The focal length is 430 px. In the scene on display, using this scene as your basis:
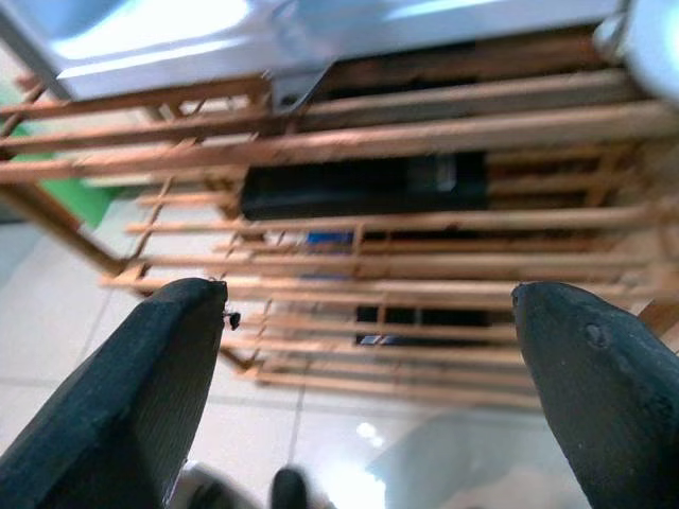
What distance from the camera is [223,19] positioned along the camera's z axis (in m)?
0.256

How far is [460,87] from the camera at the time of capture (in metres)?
0.257

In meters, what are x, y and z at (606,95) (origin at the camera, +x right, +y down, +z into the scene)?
(0.135, -0.080, 0.216)

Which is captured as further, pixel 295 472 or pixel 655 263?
pixel 295 472

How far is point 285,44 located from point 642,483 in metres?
0.262

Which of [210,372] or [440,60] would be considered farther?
[440,60]

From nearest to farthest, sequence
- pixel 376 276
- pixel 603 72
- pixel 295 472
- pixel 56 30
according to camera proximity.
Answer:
1. pixel 603 72
2. pixel 56 30
3. pixel 376 276
4. pixel 295 472

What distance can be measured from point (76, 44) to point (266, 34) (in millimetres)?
146

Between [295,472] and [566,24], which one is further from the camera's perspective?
[295,472]

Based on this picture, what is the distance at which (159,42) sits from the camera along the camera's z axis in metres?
0.270

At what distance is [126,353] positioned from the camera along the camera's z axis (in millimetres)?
63

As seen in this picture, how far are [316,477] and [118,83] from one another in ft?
2.166

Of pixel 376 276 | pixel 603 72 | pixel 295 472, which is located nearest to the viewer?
pixel 603 72

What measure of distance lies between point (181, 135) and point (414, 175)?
0.682ft

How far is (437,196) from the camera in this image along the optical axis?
0.391 m

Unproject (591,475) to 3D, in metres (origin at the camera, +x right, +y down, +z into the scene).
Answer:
(0.043, 0.039, 0.074)

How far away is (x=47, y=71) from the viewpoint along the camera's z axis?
0.301 metres

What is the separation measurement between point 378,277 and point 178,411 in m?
0.336

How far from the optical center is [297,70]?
269 millimetres

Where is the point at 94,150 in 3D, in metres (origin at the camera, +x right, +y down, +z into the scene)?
(-0.183, -0.076, 0.315)

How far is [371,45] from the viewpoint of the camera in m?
0.249

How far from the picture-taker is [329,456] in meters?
0.727

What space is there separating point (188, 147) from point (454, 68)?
0.172 meters
